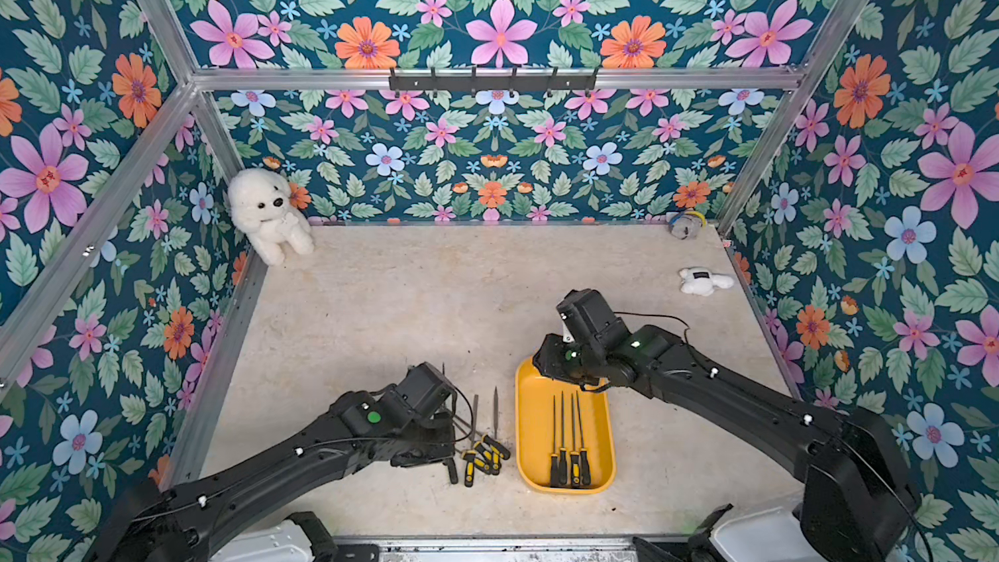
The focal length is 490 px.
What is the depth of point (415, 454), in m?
0.68
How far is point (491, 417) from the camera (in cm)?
91.3
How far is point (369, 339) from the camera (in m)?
1.03
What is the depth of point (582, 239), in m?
1.21
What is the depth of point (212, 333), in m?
1.07
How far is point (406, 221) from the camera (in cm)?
126.6
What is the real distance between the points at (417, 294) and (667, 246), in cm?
62.2
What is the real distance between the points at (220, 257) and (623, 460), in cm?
95.1
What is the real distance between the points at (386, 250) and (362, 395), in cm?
61.9
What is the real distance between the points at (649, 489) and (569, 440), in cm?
15.3
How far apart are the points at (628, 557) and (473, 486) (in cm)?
26.5
